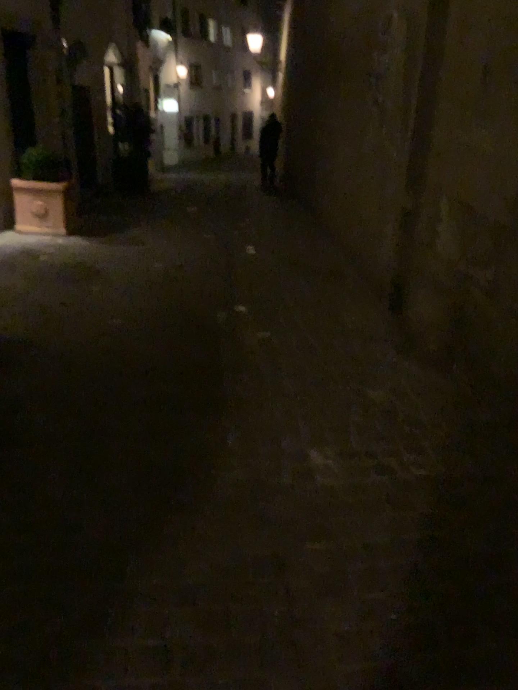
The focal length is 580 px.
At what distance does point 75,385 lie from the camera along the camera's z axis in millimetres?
2896

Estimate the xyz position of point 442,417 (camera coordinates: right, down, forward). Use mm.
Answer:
(871, 379, 2721)

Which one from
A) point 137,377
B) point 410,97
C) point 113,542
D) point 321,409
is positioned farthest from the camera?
point 410,97

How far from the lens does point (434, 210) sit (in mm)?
3494

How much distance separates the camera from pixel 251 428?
2611 mm

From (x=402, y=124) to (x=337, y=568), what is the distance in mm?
3104

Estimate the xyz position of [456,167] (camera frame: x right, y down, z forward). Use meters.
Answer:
(1.10, -0.94, 3.19)

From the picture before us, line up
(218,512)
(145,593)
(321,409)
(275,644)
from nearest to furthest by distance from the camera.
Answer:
(275,644) → (145,593) → (218,512) → (321,409)

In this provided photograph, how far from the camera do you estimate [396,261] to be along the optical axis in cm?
397

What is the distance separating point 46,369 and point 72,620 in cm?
169

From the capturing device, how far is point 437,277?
3.18 m

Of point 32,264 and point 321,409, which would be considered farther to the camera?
point 32,264

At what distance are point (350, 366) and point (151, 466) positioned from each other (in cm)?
139

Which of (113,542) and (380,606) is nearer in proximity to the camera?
(380,606)

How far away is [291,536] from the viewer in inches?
77.4

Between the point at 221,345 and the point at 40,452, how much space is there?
1427 millimetres

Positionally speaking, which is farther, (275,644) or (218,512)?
(218,512)

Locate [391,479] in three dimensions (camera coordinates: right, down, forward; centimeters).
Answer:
(53, 56, 228)

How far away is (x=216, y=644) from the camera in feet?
5.11

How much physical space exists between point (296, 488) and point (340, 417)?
1.94 feet

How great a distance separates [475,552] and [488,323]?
135 cm

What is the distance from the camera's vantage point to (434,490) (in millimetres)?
2207

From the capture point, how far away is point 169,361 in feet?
10.7
